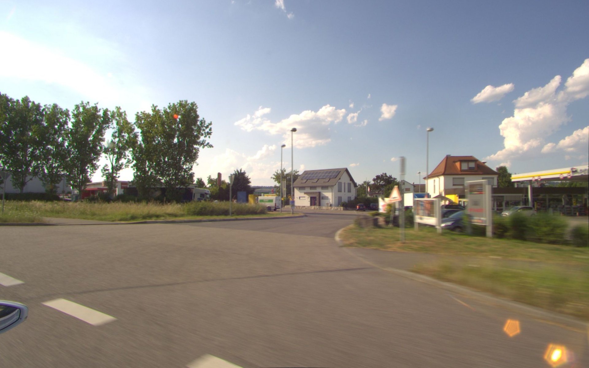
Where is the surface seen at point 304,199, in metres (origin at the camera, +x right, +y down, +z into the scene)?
(2.30, 2.30, 73.87)

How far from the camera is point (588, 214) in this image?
43.1m

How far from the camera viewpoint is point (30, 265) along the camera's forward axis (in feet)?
21.2

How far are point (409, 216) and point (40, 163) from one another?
6043cm

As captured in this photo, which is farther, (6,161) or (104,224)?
(6,161)

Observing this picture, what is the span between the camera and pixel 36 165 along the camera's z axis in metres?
52.2

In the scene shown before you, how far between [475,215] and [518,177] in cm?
4361

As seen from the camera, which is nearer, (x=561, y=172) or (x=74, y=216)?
(x=74, y=216)

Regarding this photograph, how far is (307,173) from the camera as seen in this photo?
255 feet

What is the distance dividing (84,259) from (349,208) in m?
63.0

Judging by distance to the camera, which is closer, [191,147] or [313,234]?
[313,234]

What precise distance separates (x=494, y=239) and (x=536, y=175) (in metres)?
40.7

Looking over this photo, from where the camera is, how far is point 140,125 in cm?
4909

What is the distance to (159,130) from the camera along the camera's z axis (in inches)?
1824

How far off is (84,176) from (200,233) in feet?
181

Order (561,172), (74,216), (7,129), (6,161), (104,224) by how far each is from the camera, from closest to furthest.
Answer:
(104,224) → (74,216) → (561,172) → (7,129) → (6,161)

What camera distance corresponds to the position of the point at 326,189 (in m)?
70.1

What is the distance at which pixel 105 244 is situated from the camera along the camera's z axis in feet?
30.3

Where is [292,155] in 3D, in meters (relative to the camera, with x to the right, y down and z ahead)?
(-0.24, -3.26, 29.79)

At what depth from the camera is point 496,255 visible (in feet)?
24.2

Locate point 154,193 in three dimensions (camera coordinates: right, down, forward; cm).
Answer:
(-2648, 78, 5681)

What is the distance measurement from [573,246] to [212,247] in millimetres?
11215

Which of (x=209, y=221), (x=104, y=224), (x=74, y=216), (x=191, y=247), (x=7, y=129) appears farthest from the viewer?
(x=7, y=129)
